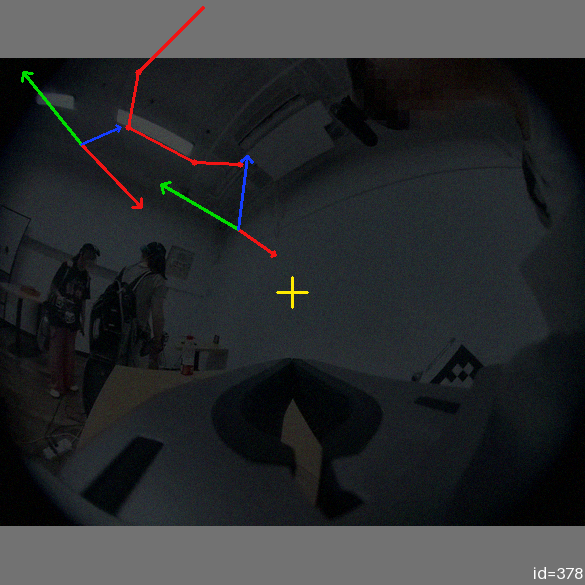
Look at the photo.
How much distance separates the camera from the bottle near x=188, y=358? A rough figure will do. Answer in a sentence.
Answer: The photo places the bottle near x=188, y=358 at a depth of 0.5 m.
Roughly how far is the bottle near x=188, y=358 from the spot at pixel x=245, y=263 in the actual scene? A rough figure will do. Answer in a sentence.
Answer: The 3D distance between the bottle near x=188, y=358 and the spot at pixel x=245, y=263 comes to 1.5 m.
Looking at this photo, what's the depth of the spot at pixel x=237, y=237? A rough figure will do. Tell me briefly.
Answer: The spot at pixel x=237, y=237 sits 2.4 m from the camera.
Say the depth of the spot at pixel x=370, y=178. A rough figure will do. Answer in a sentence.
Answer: From the lens, the spot at pixel x=370, y=178 is about 0.9 m away.
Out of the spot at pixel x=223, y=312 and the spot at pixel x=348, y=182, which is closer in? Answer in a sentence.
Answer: Of the spot at pixel x=223, y=312 and the spot at pixel x=348, y=182, the shallower in depth is the spot at pixel x=348, y=182.
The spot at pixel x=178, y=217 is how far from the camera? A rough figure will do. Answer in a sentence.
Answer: The distance from the camera to the spot at pixel x=178, y=217 is 2.1 m.
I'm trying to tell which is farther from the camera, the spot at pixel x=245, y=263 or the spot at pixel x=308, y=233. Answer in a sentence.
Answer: Given the spot at pixel x=245, y=263 and the spot at pixel x=308, y=233, the farther one from the lens is the spot at pixel x=245, y=263.
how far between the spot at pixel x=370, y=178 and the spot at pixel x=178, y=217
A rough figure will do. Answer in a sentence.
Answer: The 3D distance between the spot at pixel x=370, y=178 and the spot at pixel x=178, y=217 comes to 3.2 m.
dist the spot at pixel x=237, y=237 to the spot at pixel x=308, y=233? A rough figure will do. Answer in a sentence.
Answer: A straight line from the spot at pixel x=237, y=237 to the spot at pixel x=308, y=233 would be 1.7 m long.
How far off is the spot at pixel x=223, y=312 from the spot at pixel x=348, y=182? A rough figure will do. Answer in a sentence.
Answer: The real-world distance between the spot at pixel x=348, y=182 and the spot at pixel x=223, y=312 is approximately 2.2 m.
